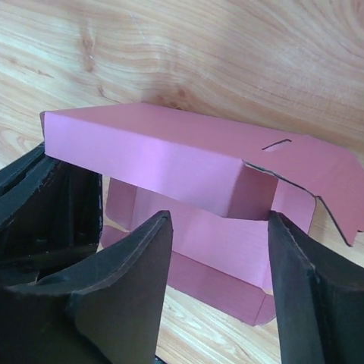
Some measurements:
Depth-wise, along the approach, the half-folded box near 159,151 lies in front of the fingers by 0.02 m.
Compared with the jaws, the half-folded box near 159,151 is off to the left.
